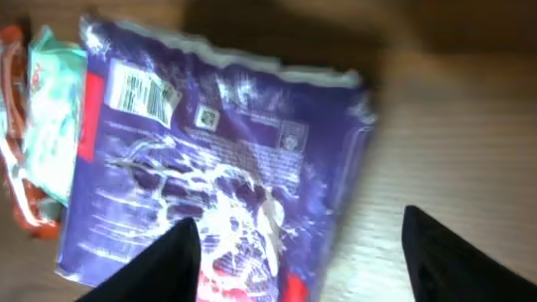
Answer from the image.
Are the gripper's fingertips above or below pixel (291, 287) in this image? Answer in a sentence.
The gripper's fingertips appear above pixel (291, 287) in the image.

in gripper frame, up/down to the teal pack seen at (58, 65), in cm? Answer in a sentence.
From the hand camera's perspective, the teal pack is offset from the gripper centerline by 2.2 cm up.

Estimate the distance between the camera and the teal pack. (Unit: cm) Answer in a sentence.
Looking through the camera, the teal pack is about 19.5 cm away.

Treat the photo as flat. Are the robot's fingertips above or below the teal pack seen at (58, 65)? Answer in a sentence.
In the photo, the robot's fingertips are below the teal pack seen at (58, 65).

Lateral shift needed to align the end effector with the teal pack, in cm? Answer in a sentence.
Taken left-right from the claw, the teal pack is located 14.3 cm to the left.

